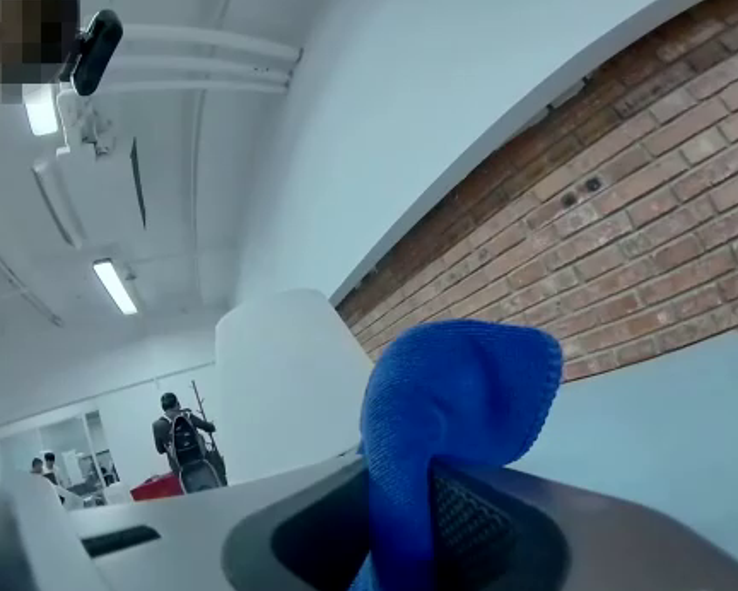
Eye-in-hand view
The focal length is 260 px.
From this vantage point, how far off is the cloth located at (448,419)? Tell me briefly.
Answer: It's about 88 millimetres away.
From this vantage point, how far off is the lamp shade located at (286,374)? Tell me briefly.
Answer: It's about 224 millimetres away.
From this vantage point, how far off is the spot at pixel (426,487)? Tell me briefly.
Answer: It's about 81 millimetres away.
From this vantage point, how far off is the spot at pixel (395,260)? Tell me briefly.
Answer: It's about 1099 millimetres away.
